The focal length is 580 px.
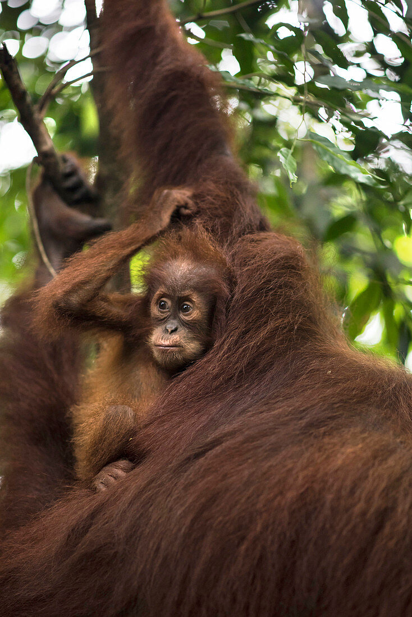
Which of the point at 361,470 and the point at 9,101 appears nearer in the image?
the point at 361,470

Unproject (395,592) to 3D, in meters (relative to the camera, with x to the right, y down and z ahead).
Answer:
(0.50, 0.75, 1.52)

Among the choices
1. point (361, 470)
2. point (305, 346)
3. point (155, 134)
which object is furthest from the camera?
point (155, 134)

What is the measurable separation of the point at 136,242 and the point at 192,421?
0.82 meters

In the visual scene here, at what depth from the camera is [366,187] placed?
10.0 feet

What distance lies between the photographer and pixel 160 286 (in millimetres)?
2496

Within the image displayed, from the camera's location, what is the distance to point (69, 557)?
1900 mm

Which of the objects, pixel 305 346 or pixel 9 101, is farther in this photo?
pixel 9 101

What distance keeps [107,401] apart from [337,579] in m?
1.16

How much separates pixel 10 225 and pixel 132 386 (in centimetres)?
325

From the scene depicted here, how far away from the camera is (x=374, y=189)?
117 inches

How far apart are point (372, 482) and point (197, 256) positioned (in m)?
1.16

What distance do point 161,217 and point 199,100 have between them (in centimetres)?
97

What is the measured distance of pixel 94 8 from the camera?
3.31 m

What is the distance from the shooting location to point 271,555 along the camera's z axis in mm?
1613

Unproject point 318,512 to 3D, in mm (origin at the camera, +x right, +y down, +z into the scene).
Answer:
(318, 578, 1629)

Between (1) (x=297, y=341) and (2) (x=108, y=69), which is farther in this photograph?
(2) (x=108, y=69)

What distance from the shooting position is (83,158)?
387 cm

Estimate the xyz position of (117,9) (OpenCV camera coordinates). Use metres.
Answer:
(-0.49, -1.66, 3.19)

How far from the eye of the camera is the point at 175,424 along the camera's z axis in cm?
204

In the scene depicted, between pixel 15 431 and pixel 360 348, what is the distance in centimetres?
171

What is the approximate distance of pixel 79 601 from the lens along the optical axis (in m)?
1.90

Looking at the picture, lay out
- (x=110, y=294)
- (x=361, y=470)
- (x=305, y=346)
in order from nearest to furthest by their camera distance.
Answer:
(x=361, y=470) < (x=305, y=346) < (x=110, y=294)
